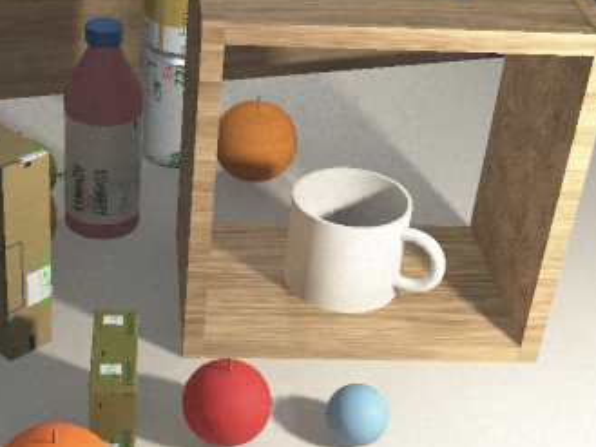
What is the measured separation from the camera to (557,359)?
95.5cm

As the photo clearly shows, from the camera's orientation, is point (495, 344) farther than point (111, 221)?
No

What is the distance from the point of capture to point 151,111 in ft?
3.68

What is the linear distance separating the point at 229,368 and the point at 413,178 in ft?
1.36

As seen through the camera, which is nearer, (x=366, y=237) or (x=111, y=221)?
(x=366, y=237)

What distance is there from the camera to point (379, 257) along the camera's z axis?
93.4cm

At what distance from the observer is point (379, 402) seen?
83.0 centimetres

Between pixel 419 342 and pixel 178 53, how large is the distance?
0.35 metres

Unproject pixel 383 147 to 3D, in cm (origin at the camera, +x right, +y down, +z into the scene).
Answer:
(8.2, -7.4, 121.9)

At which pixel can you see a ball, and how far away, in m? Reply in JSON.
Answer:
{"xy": [357, 415], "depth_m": 0.821}

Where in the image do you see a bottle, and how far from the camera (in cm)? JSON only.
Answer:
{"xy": [102, 136], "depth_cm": 98.1}

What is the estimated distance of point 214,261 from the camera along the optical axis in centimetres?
99.6

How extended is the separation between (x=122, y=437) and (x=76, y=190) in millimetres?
292

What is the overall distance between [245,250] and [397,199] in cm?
13.2

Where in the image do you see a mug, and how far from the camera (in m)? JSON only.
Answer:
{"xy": [352, 254], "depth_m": 0.925}

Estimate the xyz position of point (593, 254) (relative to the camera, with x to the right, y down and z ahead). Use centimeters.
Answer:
(25.3, 2.7, 108.9)

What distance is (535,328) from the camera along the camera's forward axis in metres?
0.93

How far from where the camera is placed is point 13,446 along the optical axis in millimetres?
715

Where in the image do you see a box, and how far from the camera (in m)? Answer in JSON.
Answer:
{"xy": [115, 382], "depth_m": 0.769}

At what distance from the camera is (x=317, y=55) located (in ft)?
4.89
